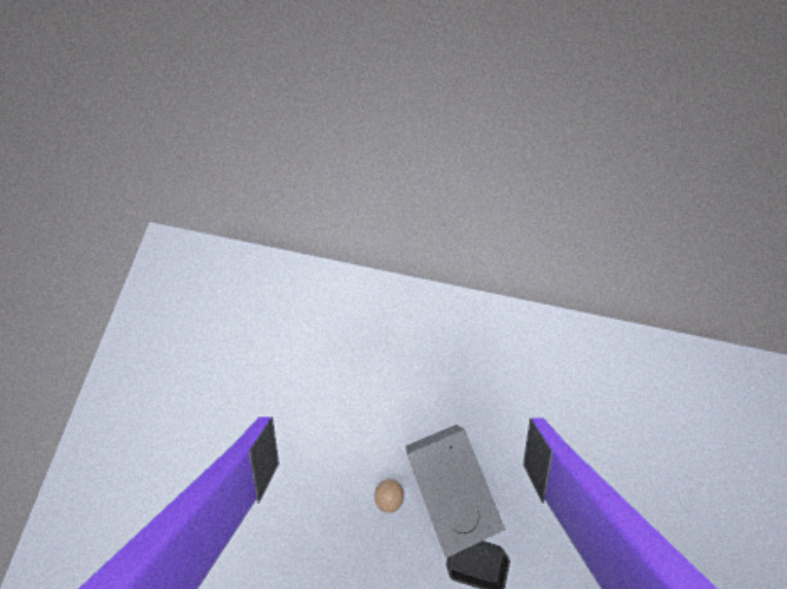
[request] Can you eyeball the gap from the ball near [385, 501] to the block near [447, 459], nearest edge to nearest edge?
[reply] 23 mm
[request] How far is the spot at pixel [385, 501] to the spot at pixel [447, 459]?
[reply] 101 mm
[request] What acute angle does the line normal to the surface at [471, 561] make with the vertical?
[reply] 0°
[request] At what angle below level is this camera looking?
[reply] 74°
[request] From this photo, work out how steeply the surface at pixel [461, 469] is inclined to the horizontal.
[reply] 0°
